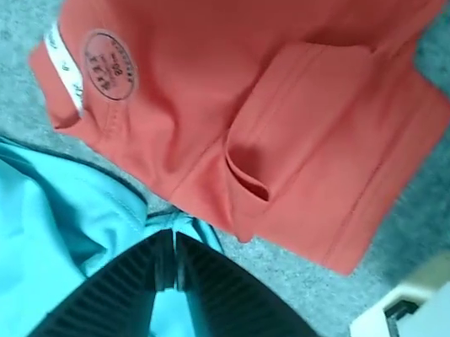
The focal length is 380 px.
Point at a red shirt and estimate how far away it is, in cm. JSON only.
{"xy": [262, 97], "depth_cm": 19.9}
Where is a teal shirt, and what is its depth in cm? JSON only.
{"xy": [26, 221], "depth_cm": 22.5}
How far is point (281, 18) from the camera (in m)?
0.193
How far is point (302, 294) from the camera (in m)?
0.234
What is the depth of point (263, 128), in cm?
20.6
